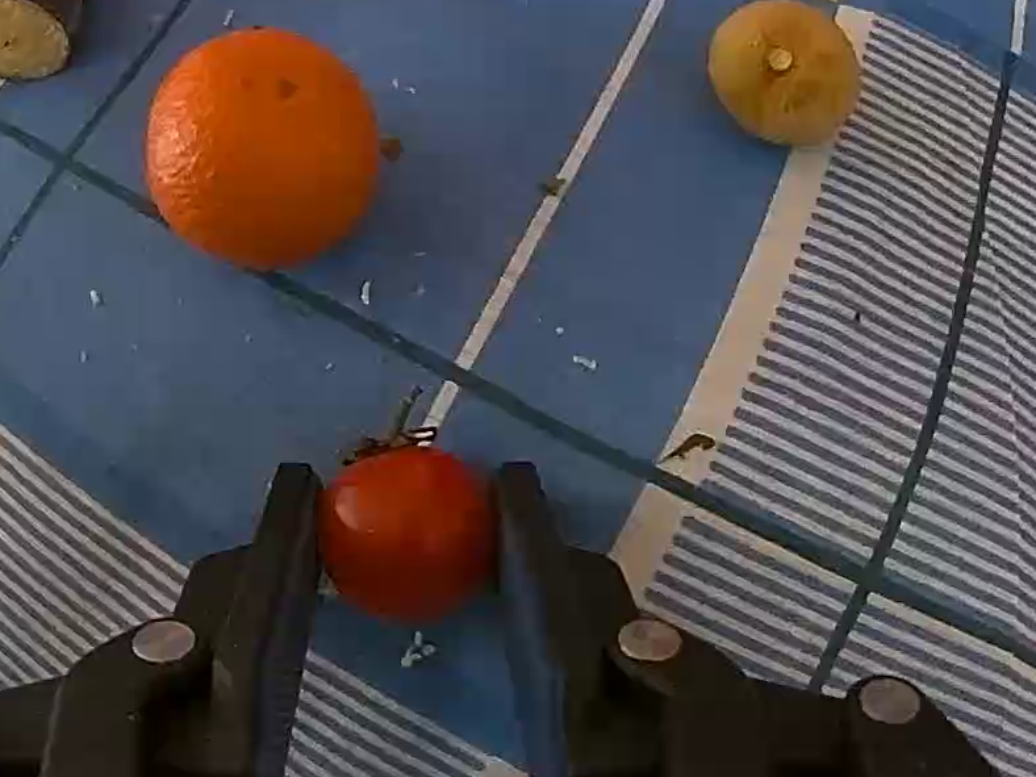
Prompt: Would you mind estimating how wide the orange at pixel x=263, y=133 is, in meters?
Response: 0.037 meters

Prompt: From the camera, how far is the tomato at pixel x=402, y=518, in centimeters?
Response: 10.6 centimeters

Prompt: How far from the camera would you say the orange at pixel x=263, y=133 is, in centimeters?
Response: 11.8 centimeters

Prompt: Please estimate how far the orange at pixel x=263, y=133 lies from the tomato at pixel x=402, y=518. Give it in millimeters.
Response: 59 millimeters

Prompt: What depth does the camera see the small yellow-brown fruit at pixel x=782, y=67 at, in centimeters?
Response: 12.0 centimeters

